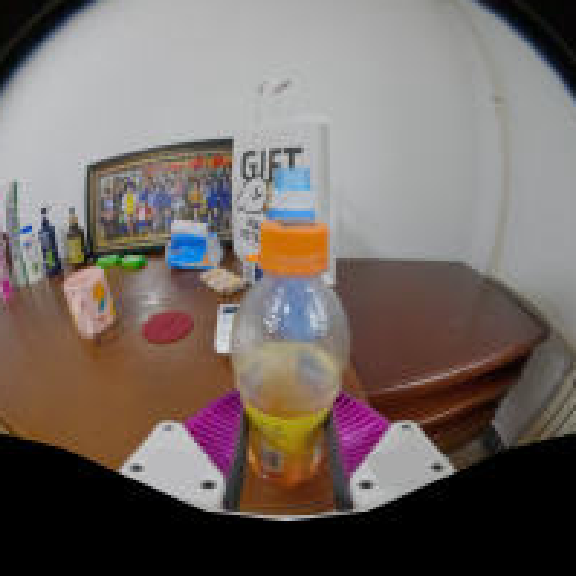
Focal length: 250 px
The camera sees the spot at pixel <487, 244> at a depth of 983 mm.
The camera's distance to the spot at pixel <233, 311> comes out to 418 mm.
In this image, the depth of the spot at pixel <380, 319> is roughly 560 mm.
